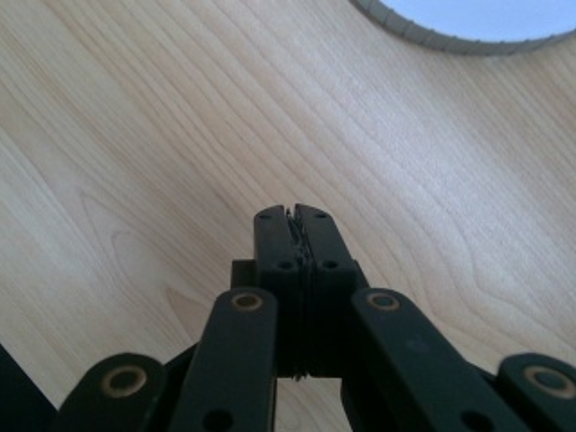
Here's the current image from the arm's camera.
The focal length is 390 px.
Camera distance of the surface at x=213, y=128 in cm? No need to be exact.
Approximately 20 centimeters
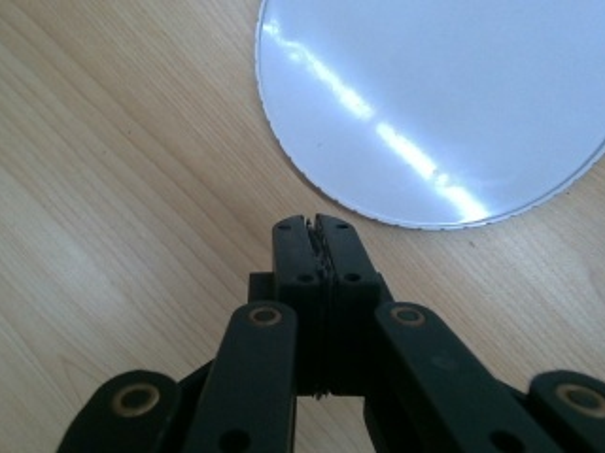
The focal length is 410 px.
Camera distance of the surface at x=426, y=338 in cm? No need to be exact.
Approximately 7 centimeters
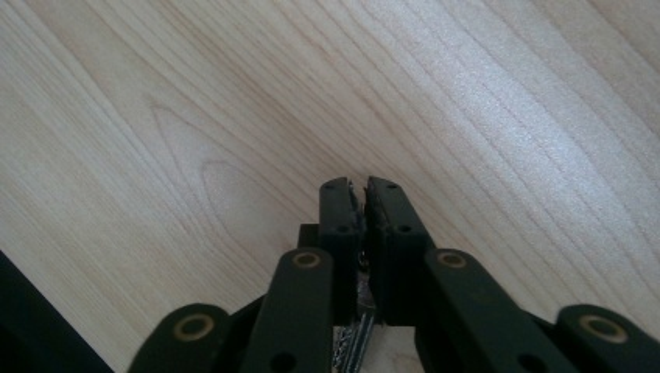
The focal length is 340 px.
Camera distance of the surface at x=301, y=128 in cm? No need to be exact.
Approximately 12 centimeters
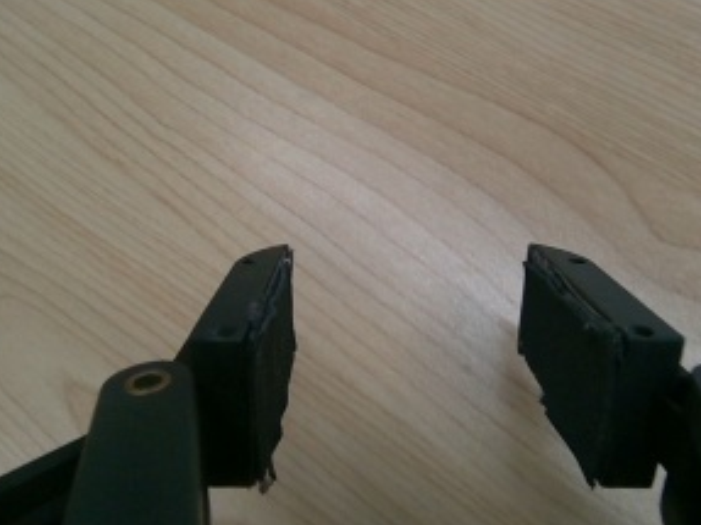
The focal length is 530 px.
Camera distance of the surface at x=521, y=137 in cm? No need to be exact.
Approximately 14 centimeters
